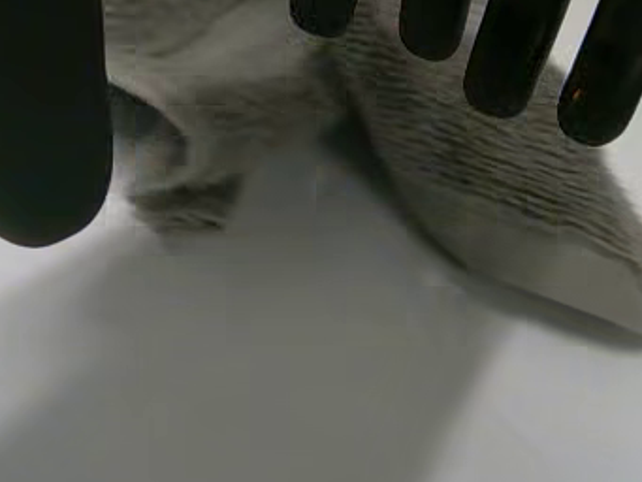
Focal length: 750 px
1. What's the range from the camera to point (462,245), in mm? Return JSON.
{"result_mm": 215}
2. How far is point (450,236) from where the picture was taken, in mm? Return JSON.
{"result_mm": 215}
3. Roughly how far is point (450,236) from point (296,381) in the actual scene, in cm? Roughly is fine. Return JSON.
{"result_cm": 7}
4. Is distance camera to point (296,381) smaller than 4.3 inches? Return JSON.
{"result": false}
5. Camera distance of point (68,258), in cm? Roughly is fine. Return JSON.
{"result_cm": 16}
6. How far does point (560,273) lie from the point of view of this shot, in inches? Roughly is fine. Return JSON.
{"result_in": 9}
